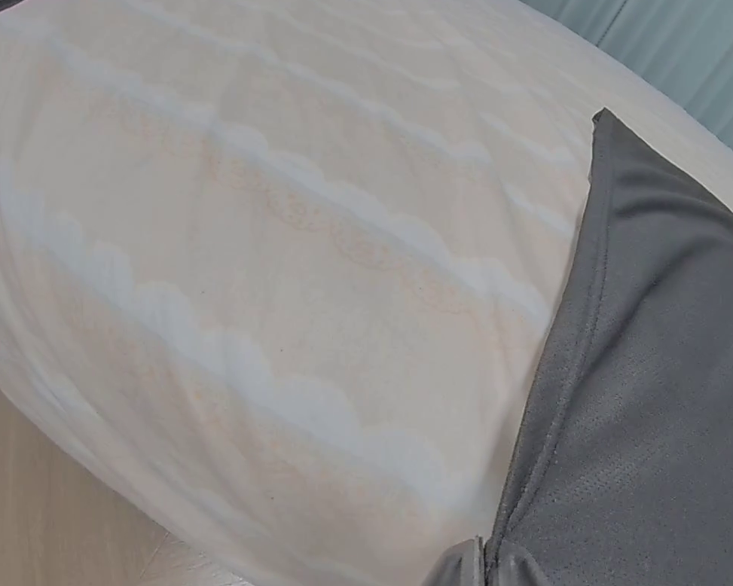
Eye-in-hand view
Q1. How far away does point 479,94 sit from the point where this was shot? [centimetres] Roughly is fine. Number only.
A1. 28

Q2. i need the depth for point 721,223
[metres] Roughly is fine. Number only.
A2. 0.26

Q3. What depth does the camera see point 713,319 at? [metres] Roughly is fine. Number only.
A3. 0.17

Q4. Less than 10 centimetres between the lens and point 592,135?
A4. no

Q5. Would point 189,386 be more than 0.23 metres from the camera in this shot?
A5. no

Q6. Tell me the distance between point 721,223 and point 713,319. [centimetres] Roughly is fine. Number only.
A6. 17

